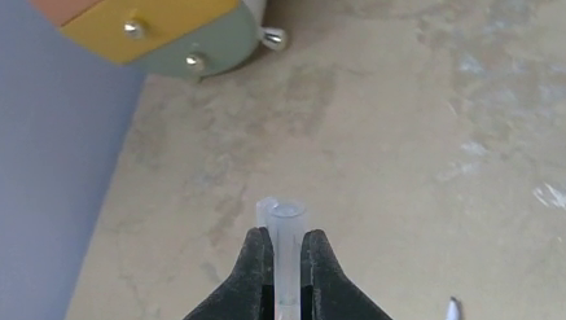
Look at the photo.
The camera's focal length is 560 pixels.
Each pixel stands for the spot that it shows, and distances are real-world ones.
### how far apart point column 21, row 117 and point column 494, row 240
About 634 mm.

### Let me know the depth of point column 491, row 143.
Estimated at 399 mm.

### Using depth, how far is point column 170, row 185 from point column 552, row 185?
Roughly 451 mm.

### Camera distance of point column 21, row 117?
I'd estimate 756 mm.

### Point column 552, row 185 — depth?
Somewhere near 357 mm.

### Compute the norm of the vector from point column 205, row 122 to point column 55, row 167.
It comes to 254 mm.

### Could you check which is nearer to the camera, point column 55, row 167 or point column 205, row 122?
It looks like point column 205, row 122 is nearer.

